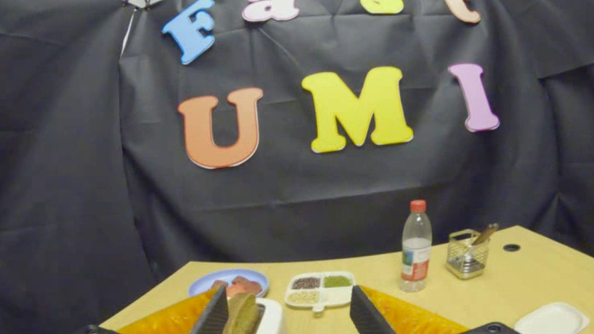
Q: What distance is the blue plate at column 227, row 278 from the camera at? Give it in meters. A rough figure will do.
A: ~0.62 meters.
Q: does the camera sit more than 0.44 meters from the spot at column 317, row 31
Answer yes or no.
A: Yes.
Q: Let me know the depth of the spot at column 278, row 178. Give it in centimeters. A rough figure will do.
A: ~88 centimeters.
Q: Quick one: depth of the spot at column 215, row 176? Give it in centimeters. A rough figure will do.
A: ~88 centimeters.
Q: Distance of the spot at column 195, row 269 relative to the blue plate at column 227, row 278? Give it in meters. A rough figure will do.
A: ~0.16 meters.
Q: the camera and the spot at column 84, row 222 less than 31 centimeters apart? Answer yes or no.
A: No.
